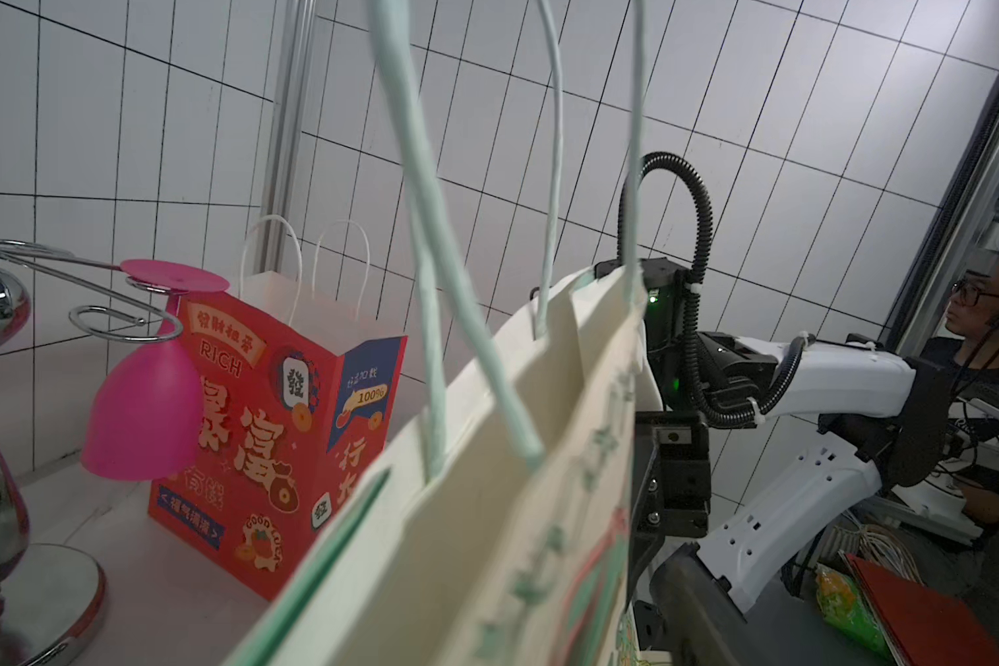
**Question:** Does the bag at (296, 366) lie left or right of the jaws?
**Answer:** left

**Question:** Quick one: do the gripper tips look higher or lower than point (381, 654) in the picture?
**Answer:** higher

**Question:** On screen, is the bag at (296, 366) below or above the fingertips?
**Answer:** above

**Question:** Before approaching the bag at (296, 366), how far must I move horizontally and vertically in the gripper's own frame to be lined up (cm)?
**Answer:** left 20.9 cm; down 12.5 cm

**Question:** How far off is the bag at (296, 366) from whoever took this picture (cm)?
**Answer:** 40.2 cm

